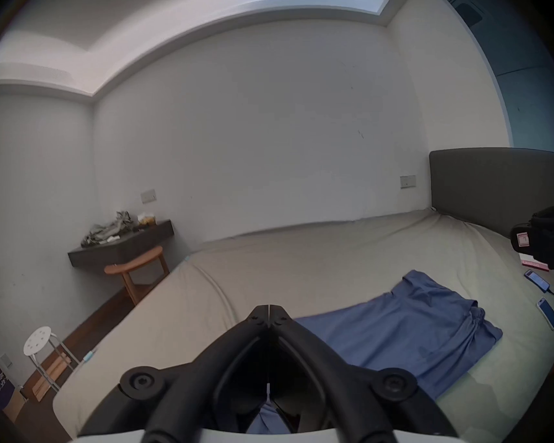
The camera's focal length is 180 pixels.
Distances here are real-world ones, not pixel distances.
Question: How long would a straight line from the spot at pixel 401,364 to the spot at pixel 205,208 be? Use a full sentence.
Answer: The 3D distance between the spot at pixel 401,364 and the spot at pixel 205,208 comes to 1.47 m.

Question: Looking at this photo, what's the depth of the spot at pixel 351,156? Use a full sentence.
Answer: The spot at pixel 351,156 lies at roughly 1.25 m from the camera.

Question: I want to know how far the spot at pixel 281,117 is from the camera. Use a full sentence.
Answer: The distance between the camera and the spot at pixel 281,117 comes out to 1.21 m.

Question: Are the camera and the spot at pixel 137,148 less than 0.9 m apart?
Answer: No.

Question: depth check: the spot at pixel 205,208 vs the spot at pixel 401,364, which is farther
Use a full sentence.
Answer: Of the spot at pixel 205,208 and the spot at pixel 401,364, the camera is farther from the spot at pixel 205,208.

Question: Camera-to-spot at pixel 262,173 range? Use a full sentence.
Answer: The distance between the lens and the spot at pixel 262,173 is 1.31 m.

